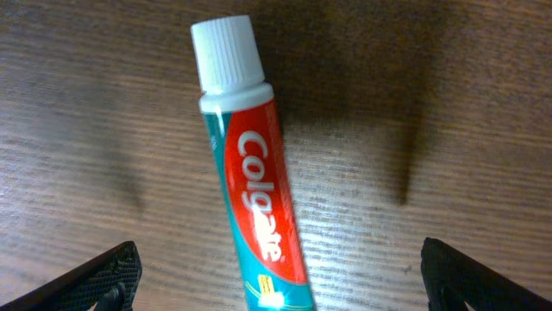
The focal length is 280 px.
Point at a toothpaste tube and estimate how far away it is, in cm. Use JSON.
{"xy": [236, 102], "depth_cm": 7.5}
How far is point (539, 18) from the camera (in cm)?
8.9
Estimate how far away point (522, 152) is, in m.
0.104
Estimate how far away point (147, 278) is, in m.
0.121
